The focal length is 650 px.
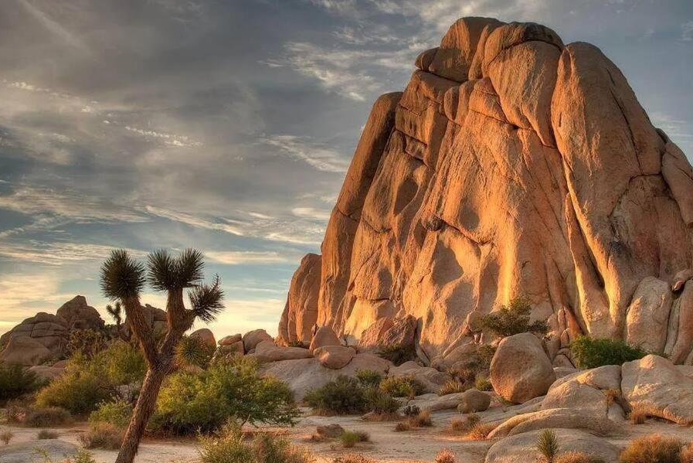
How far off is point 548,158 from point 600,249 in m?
7.07

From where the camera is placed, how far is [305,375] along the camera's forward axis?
34320 millimetres

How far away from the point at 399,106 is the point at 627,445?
47.7 metres

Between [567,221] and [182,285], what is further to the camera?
[567,221]

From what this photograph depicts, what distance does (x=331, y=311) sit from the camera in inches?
2449

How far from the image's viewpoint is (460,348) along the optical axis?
3551 cm

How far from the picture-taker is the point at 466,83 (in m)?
48.1

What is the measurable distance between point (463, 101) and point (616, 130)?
14.7 m

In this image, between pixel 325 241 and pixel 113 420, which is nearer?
pixel 113 420

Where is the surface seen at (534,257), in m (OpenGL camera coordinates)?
(10.74, -1.46, -37.61)

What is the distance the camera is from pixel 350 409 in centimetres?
2578

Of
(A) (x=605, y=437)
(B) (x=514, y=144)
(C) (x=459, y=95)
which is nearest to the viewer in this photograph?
(A) (x=605, y=437)

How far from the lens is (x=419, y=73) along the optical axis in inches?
2174

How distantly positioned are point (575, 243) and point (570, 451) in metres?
24.8

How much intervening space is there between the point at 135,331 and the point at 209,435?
27.9 feet

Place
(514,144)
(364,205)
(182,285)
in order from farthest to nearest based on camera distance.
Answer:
(364,205), (514,144), (182,285)

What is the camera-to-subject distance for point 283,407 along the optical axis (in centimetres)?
2109

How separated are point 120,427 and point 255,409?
147 inches

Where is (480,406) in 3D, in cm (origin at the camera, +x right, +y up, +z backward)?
(444, -583, -2182)

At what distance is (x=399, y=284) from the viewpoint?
5173 cm

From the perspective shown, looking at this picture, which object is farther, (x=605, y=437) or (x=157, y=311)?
(x=157, y=311)

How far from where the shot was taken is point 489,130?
141 ft

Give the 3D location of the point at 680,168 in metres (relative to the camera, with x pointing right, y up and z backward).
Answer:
(17.57, 3.30, -34.80)
